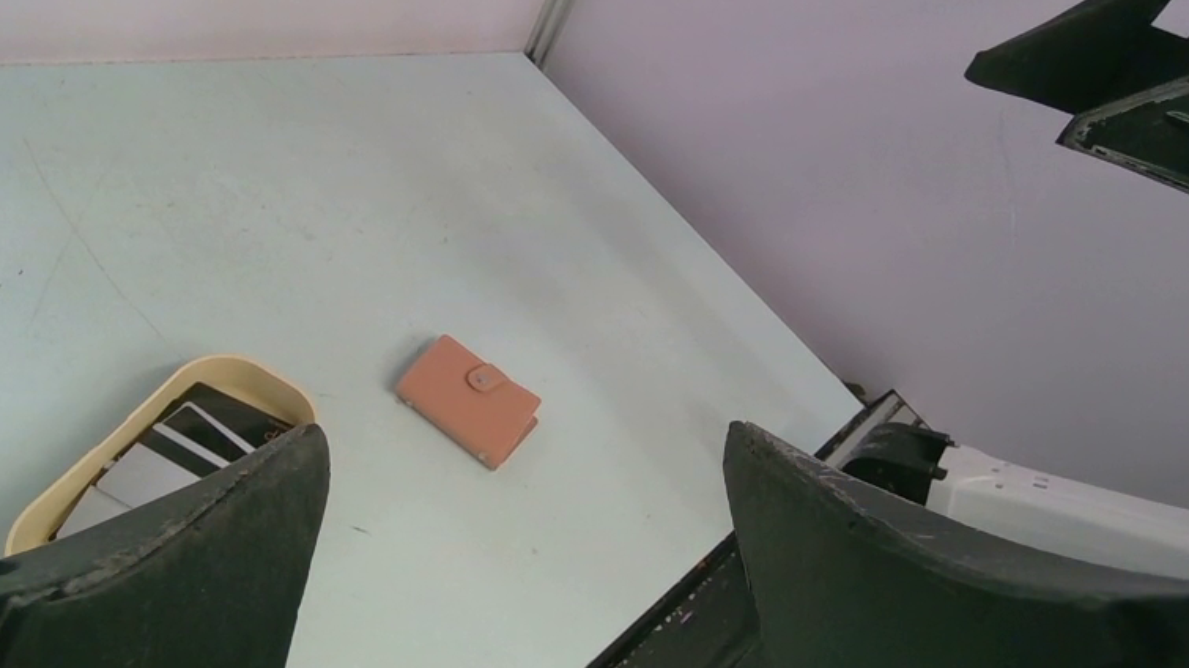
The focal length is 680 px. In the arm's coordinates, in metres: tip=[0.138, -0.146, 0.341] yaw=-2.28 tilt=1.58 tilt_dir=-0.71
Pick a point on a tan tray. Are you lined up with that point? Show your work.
Tan tray: pixel (235, 375)
Where the gripper would land if it went straight down: below the picture
Error right in the picture ≈ -0.095 m
Error up in the picture ≈ 0.215 m
Picture right, in the arm's axes = (cos(yaw), sin(yaw)) = (cos(-2.28), sin(-2.28)) = (-0.651, -0.759)
Picture up, in the arm's axes = (-sin(yaw), cos(yaw)) = (0.759, -0.651)
Move = error right * picture right + error up * picture up = -0.095 * (-0.651, -0.759) + 0.215 * (0.759, -0.651) = (0.225, -0.068) m
Target = tip + move = (0.138, -0.146) + (0.225, -0.068) = (0.363, -0.214) m
Length of the move = sqrt(0.225^2 + (-0.068)^2) = 0.235 m
Lined up (within 0.02 m)? 0.235 >= 0.02, so no
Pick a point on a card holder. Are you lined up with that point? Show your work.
Card holder: pixel (457, 388)
Where the gripper would land if it went straight down: below the picture
Error right in the picture ≈ 0.069 m
Error up in the picture ≈ 0.261 m
Picture right, in the arm's axes = (cos(yaw), sin(yaw)) = (cos(-2.28), sin(-2.28)) = (-0.651, -0.759)
Picture up, in the arm's axes = (-sin(yaw), cos(yaw)) = (0.759, -0.651)
Move = error right * picture right + error up * picture up = 0.069 * (-0.651, -0.759) + 0.261 * (0.759, -0.651) = (0.153, -0.222) m
Target = tip + move = (0.138, -0.146) + (0.153, -0.222) = (0.291, -0.368) m
Length of the move = sqrt(0.153^2 + (-0.222)^2) = 0.270 m
Lined up (within 0.02 m)? 0.270 >= 0.02, so no
